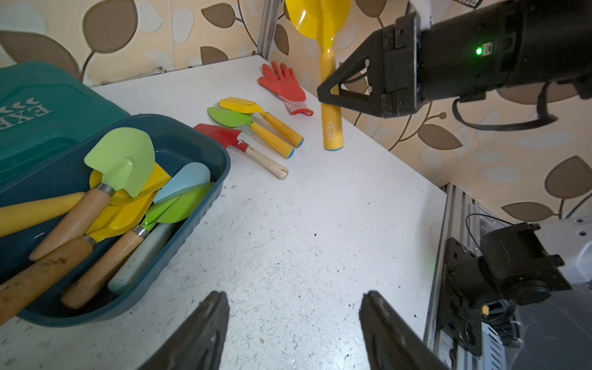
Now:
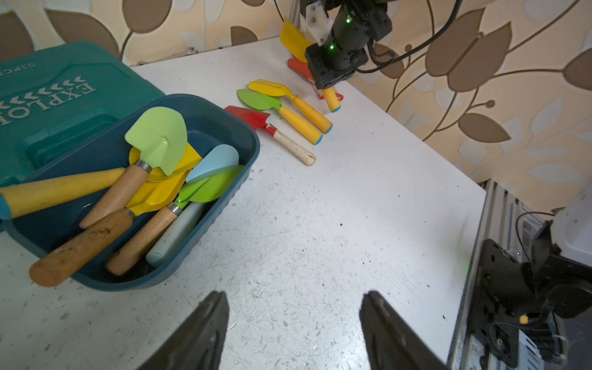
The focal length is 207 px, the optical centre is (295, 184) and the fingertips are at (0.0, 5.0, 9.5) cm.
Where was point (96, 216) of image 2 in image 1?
[49, 246]
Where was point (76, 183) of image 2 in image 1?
[27, 212]
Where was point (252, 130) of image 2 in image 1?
[223, 147]
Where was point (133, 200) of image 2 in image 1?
[94, 226]
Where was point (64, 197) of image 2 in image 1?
[12, 228]
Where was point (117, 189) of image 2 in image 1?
[75, 215]
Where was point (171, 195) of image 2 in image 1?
[137, 217]
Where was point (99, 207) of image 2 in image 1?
[53, 236]
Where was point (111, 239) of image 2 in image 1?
[67, 270]
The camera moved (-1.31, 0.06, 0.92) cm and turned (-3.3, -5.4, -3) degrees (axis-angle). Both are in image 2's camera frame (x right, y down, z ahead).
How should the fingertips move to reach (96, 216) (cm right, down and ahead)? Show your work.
Same point in image 1: (49, 246)
Lens distortion: small
Without the rotation = (49, 246) rotated by (3.3, 5.4, 3) degrees = (92, 217)
Disparity in x = 92 − 96 = -4 px, too small to triangulate
Depth by eye ≈ 21.4 cm
Right of the camera ≈ -20.7 cm
Down from the camera ≈ 3.1 cm
Offset = (right, down, depth) − fingertips = (-20.7, 3.1, 21.4) − (0.0, 5.0, 9.5) = (-20.7, -1.9, 11.9) cm
Between the fingers? no
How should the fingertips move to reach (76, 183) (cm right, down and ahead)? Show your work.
Same point in image 1: (27, 212)
Lens distortion: small
Without the rotation = (27, 212) rotated by (3.3, 5.4, 3) degrees = (74, 186)
Disparity in y = 186 − 183 = 3 px, too small to triangulate
Depth by eye ≈ 21.0 cm
Right of the camera = (x − centre x) × depth ÷ focal length = (76 − 295) × 21.0 ÷ 207 = -22.2 cm
Down from the camera = (y − centre y) × depth ÷ focal length = (183 − 184) × 21.0 ÷ 207 = -0.1 cm
Offset = (right, down, depth) − fingertips = (-22.2, -0.1, 21.0) − (0.0, 5.0, 9.5) = (-22.2, -5.1, 11.5) cm
Between the fingers? no
